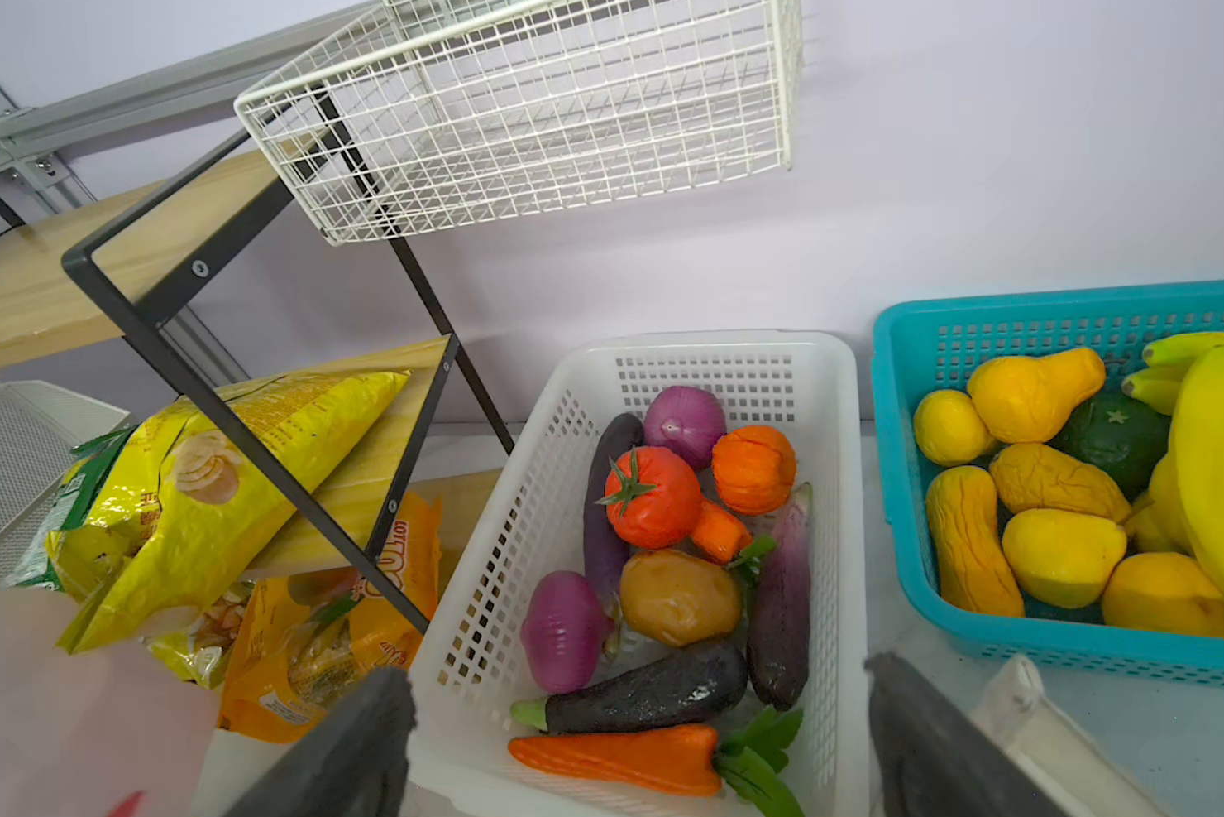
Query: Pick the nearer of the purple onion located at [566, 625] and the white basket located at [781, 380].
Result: The purple onion, it seems.
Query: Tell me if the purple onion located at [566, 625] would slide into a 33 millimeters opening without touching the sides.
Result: No
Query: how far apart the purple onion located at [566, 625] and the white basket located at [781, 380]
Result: Just about 258 millimeters.
